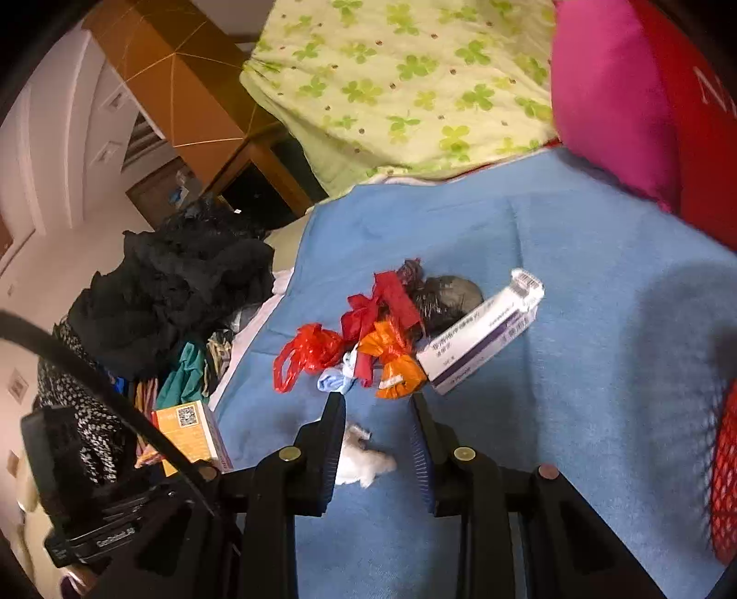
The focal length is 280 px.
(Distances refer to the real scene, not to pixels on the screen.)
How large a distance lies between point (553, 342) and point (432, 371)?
0.104m

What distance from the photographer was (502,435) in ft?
0.571

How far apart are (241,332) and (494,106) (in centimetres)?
92.2

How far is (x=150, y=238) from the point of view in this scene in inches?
22.89

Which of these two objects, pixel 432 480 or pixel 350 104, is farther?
pixel 350 104

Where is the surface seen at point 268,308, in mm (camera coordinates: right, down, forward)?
(-267, -41, 685)

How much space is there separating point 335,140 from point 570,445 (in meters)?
1.062

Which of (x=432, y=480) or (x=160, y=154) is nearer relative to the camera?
(x=432, y=480)

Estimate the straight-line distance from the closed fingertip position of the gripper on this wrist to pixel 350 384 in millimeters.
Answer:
182

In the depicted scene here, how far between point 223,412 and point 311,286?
0.305 m

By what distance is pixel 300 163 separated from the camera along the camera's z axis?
95.1cm

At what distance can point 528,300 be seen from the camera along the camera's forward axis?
0.202 metres

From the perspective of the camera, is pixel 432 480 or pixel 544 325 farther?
pixel 544 325

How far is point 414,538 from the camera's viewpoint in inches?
6.14

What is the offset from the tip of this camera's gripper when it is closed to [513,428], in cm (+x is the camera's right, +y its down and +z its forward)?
(9.7, 3.6, 4.2)

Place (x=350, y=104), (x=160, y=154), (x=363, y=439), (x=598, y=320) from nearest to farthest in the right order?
(x=598, y=320) < (x=363, y=439) < (x=350, y=104) < (x=160, y=154)

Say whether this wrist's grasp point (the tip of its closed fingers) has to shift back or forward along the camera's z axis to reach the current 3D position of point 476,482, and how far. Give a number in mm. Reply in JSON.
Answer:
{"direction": "back", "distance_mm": 68}

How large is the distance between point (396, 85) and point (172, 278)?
2.873 feet

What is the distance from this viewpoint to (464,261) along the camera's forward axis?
13.19 inches

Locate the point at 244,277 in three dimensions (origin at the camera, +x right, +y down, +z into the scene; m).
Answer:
(-0.339, -0.126, 0.683)

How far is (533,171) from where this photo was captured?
40.8 cm

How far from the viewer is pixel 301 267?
2.147 ft

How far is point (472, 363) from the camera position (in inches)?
8.54

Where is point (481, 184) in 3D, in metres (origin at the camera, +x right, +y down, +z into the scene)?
(0.212, -0.276, 0.481)

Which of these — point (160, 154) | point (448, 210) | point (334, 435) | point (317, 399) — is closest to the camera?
point (334, 435)

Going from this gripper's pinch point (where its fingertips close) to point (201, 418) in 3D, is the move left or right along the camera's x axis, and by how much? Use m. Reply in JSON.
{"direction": "left", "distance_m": 0.135}

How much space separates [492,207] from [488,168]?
227 mm
